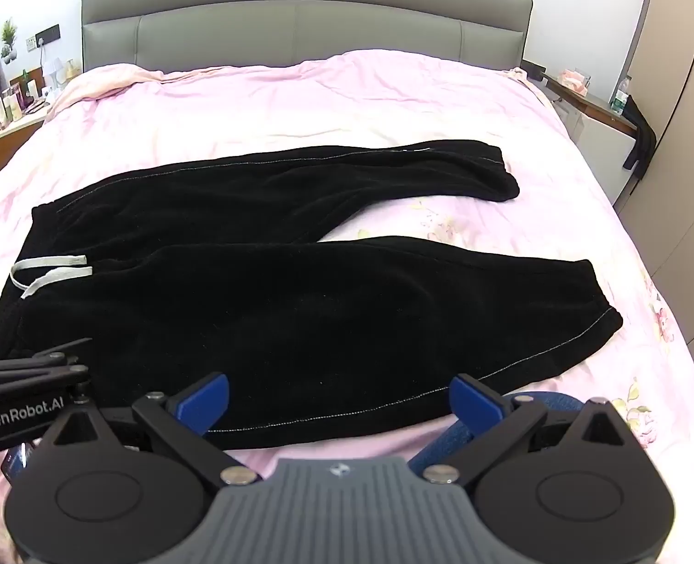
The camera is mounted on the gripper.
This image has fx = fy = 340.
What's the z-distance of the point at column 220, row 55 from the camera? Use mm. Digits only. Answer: 910
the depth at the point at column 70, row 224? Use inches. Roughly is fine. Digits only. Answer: 15
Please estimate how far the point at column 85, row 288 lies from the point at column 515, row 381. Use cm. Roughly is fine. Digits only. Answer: 51
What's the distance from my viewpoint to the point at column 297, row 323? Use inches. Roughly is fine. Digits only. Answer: 13
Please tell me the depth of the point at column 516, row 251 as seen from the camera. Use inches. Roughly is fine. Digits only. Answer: 18
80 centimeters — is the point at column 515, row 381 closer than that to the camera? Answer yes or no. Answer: yes
